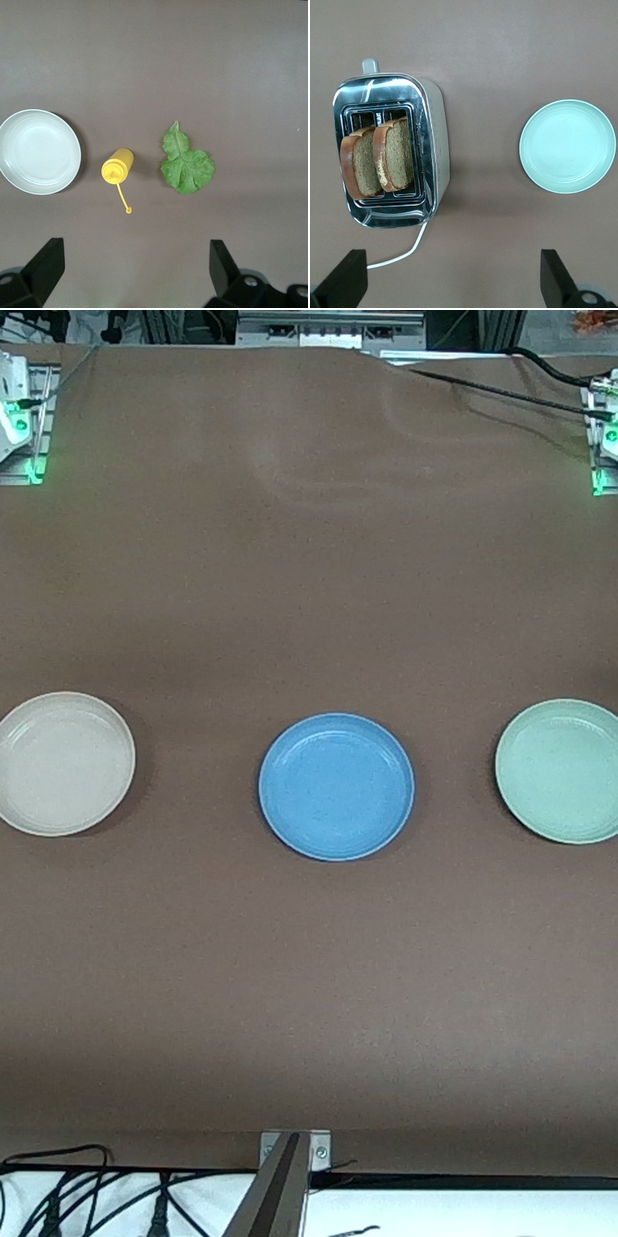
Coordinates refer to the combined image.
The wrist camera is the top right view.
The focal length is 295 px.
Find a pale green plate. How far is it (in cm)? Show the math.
Location: (567, 147)
Edges: (518, 146), (616, 146)
Size in the image = 616 - 518 = 98 px
True size ≈ 19.9 cm
Depth = focal length * true size / size in the image = 295 * 19.9 / 98 = 59.9 cm
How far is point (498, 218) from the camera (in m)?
0.66
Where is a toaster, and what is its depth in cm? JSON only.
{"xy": [436, 139], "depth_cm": 49.4}
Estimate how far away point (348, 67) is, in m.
0.62
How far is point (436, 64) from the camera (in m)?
0.61
